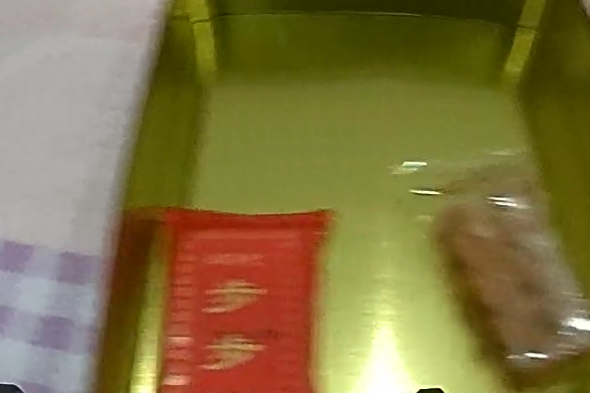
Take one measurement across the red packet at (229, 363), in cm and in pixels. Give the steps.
True span ~ 4.7 cm
Opposite edges: (162, 362), (310, 365)
Span in the image = sqrt((310 - 162)**2 + (365 - 362)**2) = 148 px
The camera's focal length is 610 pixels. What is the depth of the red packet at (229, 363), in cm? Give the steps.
Distance = focal length * true span / span in the image = 610 * 4.7 / 148 = 19.4 cm
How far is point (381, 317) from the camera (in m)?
0.201
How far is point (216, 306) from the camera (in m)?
0.199
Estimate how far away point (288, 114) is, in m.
0.247
